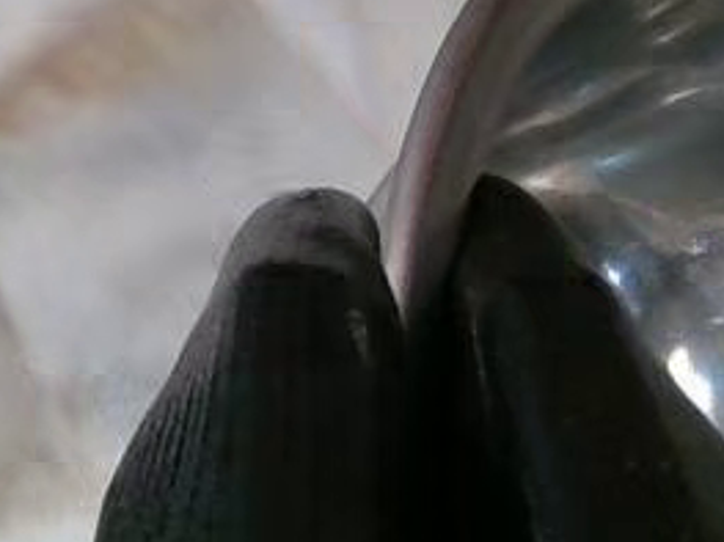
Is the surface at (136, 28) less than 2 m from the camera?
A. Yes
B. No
A
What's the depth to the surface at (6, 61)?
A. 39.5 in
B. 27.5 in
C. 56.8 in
A
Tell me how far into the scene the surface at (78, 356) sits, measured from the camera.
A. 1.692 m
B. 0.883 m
B
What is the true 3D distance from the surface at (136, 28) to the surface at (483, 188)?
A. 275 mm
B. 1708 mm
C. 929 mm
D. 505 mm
C
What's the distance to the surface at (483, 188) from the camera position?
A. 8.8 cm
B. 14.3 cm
A
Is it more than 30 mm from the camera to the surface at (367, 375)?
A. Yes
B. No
A
